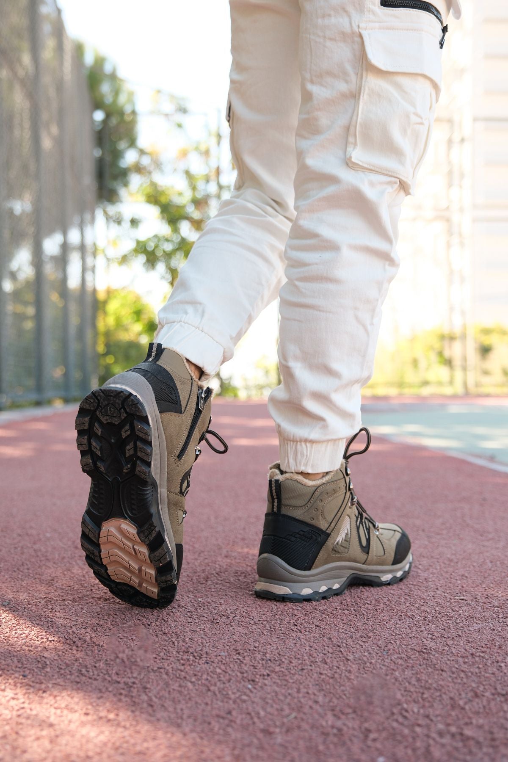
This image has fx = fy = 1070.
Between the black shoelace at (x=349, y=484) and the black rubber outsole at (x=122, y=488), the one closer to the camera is the black rubber outsole.
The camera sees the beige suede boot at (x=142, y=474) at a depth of 111.7 cm.
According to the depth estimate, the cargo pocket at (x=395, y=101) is 118.8 cm from the camera.
